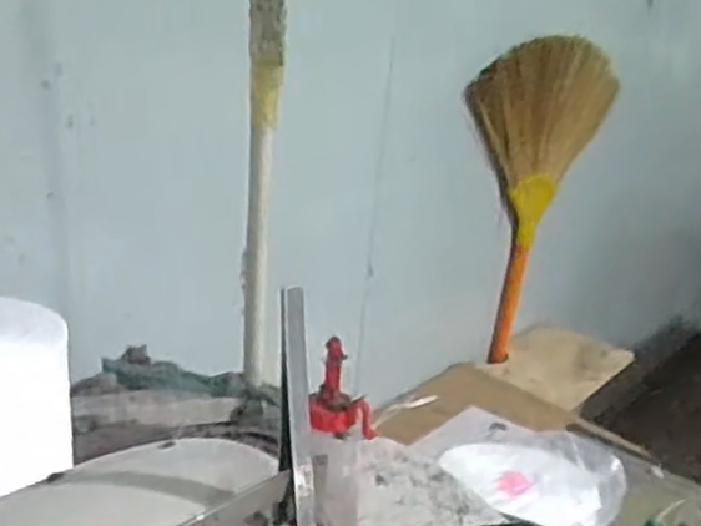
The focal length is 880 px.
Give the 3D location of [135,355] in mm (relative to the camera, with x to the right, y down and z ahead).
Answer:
(-173, 75, 712)

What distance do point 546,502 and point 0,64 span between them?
582 mm

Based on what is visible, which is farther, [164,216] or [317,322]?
[317,322]

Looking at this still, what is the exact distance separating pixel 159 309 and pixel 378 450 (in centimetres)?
29.2

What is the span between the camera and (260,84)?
0.602 m

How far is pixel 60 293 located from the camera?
79.3 centimetres

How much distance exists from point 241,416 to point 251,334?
2.60 inches

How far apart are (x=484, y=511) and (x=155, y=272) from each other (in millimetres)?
392

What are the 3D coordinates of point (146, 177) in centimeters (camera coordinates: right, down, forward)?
(-19.0, -8.0, 83.0)

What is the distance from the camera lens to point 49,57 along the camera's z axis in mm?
716

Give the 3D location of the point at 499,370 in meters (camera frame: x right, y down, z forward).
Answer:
(0.234, 0.169, 1.373)

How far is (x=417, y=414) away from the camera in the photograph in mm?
1208

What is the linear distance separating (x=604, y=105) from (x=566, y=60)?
0.150 metres

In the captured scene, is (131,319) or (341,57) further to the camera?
(341,57)

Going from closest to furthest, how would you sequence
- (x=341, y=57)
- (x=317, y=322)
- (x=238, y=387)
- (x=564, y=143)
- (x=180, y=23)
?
(x=238, y=387)
(x=180, y=23)
(x=341, y=57)
(x=317, y=322)
(x=564, y=143)

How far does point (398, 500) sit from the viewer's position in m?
0.643

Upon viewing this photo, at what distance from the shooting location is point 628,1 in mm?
1469

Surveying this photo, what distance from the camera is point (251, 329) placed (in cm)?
68.4

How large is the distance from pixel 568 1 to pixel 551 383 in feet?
2.138

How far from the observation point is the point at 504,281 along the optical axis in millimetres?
1394

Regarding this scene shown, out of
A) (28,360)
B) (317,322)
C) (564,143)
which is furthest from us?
(564,143)

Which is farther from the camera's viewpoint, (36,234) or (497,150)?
(497,150)

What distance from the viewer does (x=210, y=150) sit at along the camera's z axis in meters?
0.824
